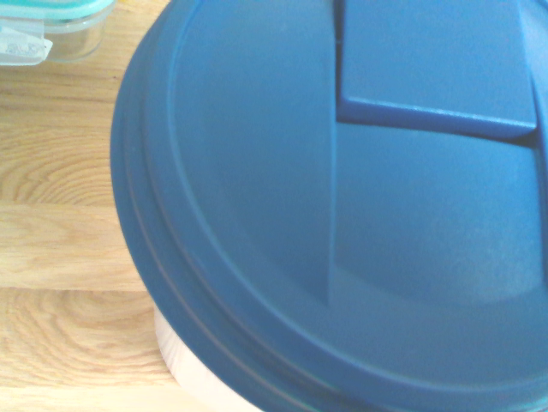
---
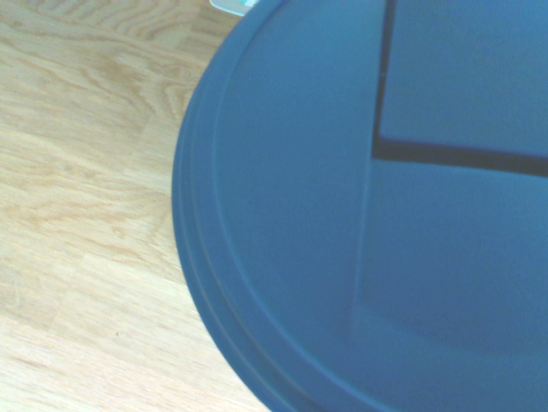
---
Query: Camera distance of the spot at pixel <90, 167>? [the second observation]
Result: 13.3 inches
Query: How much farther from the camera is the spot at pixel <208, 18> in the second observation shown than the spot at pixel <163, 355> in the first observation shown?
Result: 3.5 inches
